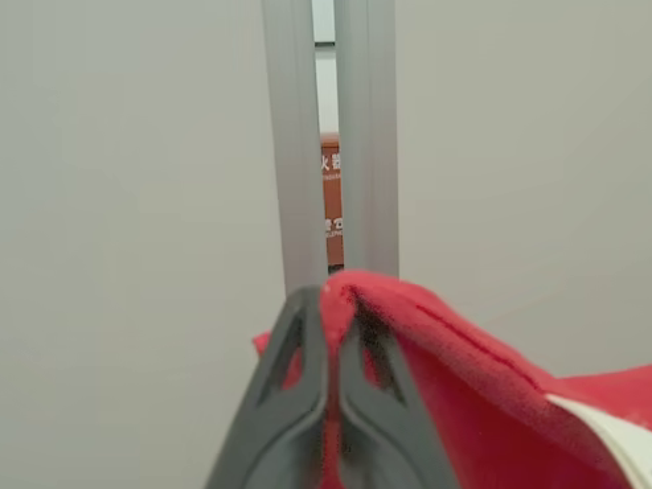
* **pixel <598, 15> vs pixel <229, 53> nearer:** pixel <229, 53>
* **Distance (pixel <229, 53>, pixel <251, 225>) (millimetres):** 103
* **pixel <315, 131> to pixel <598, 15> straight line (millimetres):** 213
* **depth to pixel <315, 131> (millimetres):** 406
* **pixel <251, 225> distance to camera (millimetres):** 405
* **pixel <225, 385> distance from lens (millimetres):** 424
